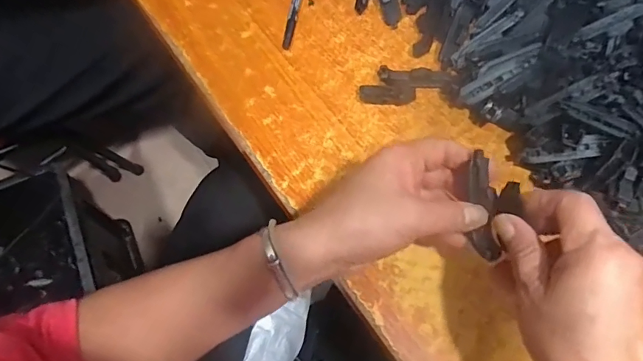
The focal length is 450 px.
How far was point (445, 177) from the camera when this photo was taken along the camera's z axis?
0.353 m

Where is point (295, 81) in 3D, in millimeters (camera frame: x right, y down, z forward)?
(-27, -99, 451)

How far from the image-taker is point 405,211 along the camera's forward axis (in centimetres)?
30.4

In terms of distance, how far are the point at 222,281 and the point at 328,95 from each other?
222mm

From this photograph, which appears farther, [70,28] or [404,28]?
[70,28]

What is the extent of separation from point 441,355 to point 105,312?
0.249m

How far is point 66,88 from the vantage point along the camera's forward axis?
0.574 metres

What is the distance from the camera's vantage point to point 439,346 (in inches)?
14.37

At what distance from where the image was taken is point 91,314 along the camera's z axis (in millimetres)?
295

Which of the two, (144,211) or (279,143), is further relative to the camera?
(144,211)

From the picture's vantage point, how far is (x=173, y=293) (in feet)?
0.987

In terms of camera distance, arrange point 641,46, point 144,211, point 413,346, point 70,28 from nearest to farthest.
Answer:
point 413,346 → point 641,46 → point 70,28 → point 144,211

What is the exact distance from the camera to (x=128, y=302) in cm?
30.0

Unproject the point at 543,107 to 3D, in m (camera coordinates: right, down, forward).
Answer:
(0.193, -0.065, 0.411)

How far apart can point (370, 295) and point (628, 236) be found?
206mm

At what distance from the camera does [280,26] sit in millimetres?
473

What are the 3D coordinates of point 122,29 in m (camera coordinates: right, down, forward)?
(-0.259, -0.197, 0.567)

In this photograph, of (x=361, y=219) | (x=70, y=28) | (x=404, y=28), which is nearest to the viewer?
(x=361, y=219)

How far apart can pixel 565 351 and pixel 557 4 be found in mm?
320

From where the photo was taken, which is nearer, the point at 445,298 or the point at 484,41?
the point at 445,298

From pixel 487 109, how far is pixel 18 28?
1.787 ft

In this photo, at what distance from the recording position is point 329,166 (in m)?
0.417

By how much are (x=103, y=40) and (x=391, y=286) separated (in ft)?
1.529
